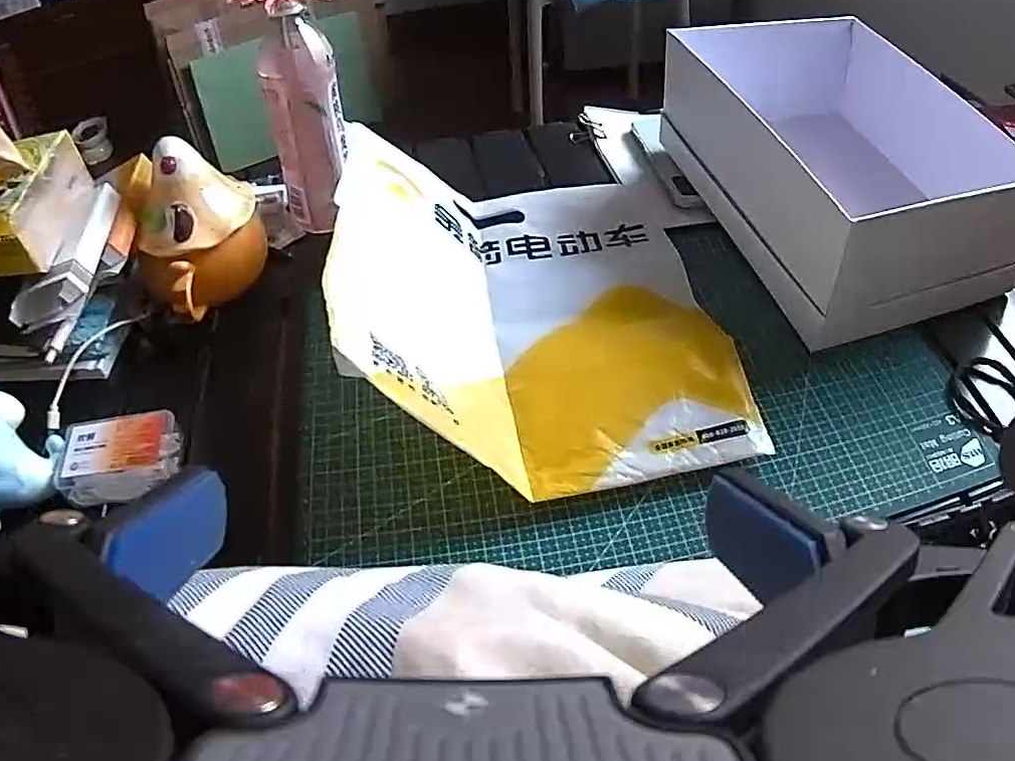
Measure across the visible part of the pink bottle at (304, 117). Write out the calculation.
True size ~ 5.9 cm
Opposite edges: (272, 125), (341, 109)
Apparent size = sqrt((341 - 272)**2 + (125 - 109)**2) = 71 px
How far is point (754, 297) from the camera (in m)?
0.527
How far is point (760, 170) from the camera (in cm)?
49.9
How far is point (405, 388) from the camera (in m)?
0.368
